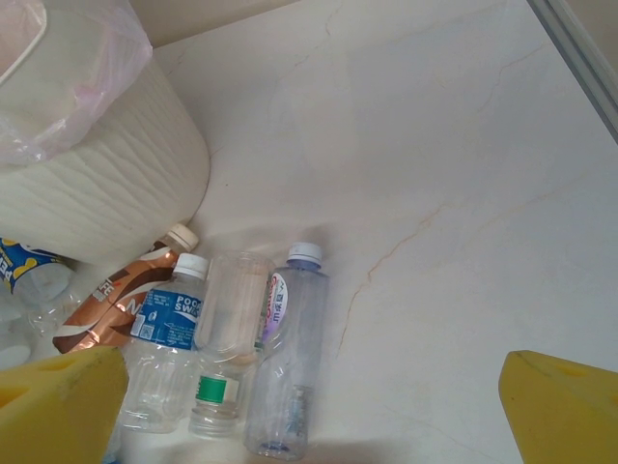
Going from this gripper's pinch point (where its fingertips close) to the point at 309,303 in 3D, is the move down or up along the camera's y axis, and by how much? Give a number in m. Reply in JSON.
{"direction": "down", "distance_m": 0.030}

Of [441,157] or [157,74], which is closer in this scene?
[157,74]

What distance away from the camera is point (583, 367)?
8.1 cm

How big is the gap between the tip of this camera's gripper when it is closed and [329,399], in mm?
277

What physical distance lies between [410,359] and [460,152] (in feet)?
0.730

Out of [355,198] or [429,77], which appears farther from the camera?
[429,77]

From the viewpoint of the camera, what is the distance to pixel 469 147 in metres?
0.407

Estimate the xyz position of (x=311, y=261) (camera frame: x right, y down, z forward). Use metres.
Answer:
(0.004, 0.028, 0.357)

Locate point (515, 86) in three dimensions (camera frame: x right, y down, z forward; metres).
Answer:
(0.234, -0.164, 0.423)

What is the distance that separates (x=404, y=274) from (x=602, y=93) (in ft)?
0.956

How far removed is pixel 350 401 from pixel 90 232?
11.17 inches

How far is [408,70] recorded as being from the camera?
46.0cm

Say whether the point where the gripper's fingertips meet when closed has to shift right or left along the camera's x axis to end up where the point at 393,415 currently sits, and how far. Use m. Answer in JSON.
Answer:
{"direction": "right", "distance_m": 0.074}

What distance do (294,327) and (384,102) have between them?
28.5 cm

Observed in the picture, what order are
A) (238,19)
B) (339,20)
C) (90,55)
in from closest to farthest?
(90,55) < (339,20) < (238,19)

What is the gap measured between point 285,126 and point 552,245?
0.315m

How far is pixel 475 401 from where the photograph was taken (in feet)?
1.049

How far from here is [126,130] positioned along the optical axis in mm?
305

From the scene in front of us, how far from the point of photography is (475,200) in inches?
15.13

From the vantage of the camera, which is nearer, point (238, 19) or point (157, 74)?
point (157, 74)

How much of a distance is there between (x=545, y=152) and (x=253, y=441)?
0.394 meters

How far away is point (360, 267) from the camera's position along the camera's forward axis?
1.256 feet

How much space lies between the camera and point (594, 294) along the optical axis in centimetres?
33.1

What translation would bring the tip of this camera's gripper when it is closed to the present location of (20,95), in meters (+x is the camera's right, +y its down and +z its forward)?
(-0.169, -0.114, 0.126)

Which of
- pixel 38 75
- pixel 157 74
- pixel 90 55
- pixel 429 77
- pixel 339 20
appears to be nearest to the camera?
pixel 38 75

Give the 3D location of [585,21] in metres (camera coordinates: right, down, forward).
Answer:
(0.334, -0.252, 0.451)

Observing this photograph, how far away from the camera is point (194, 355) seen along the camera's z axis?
35.2cm
